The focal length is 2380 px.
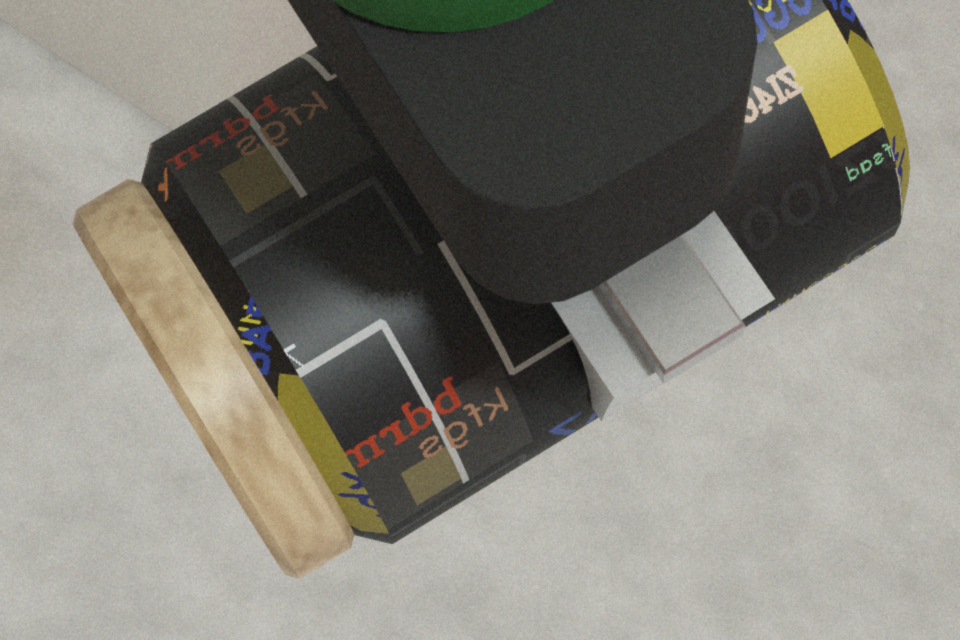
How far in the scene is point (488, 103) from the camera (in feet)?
1.010

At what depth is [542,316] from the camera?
415 millimetres

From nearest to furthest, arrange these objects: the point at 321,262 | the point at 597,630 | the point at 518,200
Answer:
the point at 518,200 → the point at 321,262 → the point at 597,630

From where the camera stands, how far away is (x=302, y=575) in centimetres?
43.9

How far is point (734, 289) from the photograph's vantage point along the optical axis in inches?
13.76

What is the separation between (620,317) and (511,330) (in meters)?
0.069

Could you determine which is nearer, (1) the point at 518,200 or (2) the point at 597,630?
(1) the point at 518,200

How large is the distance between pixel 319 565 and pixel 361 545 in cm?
131.7

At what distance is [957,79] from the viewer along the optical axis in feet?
7.345

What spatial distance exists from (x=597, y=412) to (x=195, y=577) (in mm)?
1308

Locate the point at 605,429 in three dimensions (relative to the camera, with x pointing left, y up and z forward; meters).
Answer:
(-0.099, -0.086, 1.873)

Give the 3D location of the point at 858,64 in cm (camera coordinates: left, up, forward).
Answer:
(-6.7, 4.5, 42.0)

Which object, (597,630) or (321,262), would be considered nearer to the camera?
(321,262)

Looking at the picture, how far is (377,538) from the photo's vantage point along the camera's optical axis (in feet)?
1.445

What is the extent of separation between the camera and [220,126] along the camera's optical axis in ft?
1.401

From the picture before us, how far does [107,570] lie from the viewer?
168.9cm

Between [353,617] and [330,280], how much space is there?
1.323 m

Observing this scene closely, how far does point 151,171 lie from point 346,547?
0.078 meters

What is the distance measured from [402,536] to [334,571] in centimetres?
130.1

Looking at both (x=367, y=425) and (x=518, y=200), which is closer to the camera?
(x=518, y=200)

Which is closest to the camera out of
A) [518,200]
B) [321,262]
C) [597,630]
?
[518,200]

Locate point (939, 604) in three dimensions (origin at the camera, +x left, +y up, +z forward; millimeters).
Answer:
(-354, -219, 1835)

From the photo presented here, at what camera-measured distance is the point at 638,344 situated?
346 millimetres
